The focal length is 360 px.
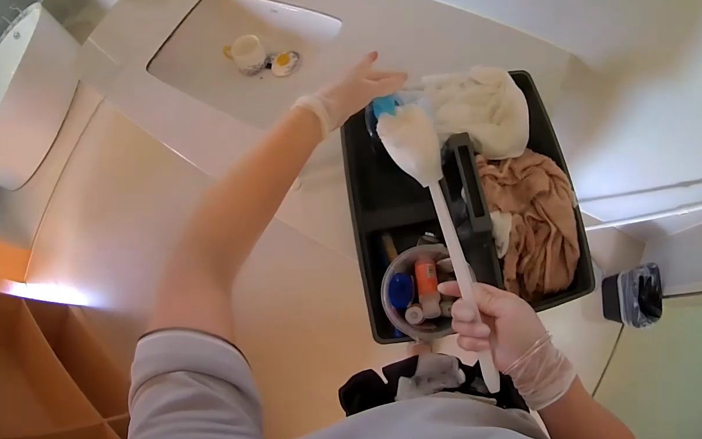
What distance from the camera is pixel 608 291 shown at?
1.239 metres

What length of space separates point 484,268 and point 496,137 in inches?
7.53

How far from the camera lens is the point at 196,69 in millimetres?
893

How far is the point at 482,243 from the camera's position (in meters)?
0.503

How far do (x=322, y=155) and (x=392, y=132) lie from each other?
21.6 cm

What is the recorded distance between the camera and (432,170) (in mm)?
448

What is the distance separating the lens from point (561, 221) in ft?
1.507

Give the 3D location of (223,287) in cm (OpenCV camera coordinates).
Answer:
(-12.1, 6.7, 32.4)

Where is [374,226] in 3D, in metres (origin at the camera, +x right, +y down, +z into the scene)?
(0.040, 0.012, 0.619)

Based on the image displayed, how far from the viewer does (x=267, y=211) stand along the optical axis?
36.5 cm

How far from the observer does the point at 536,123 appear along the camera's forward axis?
50.1 cm

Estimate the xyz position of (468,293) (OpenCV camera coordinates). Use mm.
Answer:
(127, 85, 378)

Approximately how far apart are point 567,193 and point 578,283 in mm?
145

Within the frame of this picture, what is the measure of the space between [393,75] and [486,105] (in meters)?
0.147

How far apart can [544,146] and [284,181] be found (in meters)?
0.400

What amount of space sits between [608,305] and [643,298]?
0.169 m

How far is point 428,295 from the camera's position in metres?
0.476

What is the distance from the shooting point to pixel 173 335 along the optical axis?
0.727 ft
